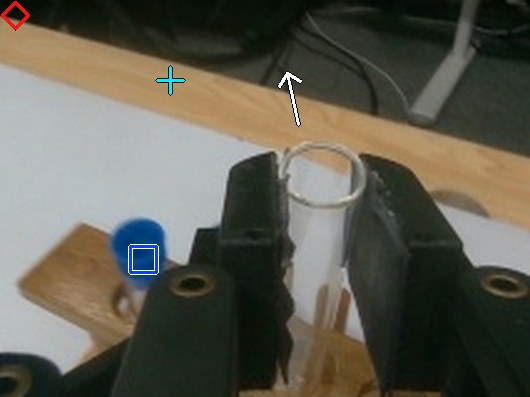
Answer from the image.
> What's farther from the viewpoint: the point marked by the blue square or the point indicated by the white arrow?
It's the point indicated by the white arrow.
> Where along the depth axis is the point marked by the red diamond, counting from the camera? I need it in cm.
Somewhere near 138.9 centimeters.
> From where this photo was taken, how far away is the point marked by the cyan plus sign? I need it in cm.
Roughly 49.0 centimeters from the viewpoint.
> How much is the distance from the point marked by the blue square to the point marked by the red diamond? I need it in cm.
Somewhere around 146.6 centimeters.
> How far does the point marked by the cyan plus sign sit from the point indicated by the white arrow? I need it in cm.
Looks like 119.8 centimeters.
